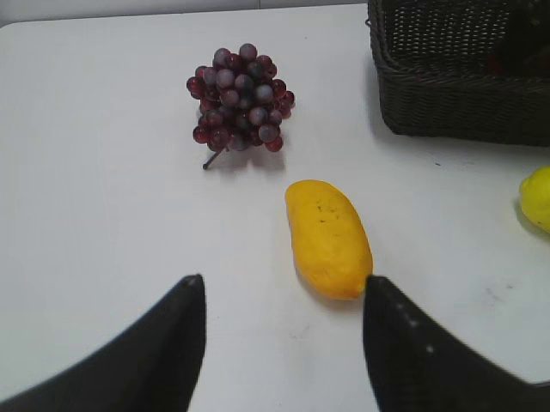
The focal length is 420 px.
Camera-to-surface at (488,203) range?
42.6 cm.
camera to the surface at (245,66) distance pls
39.8 cm.
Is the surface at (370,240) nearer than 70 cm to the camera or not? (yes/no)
Yes.
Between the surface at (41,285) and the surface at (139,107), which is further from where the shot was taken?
The surface at (139,107).
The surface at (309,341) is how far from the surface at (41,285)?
21.9 cm.
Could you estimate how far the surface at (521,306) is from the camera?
36.3 cm.
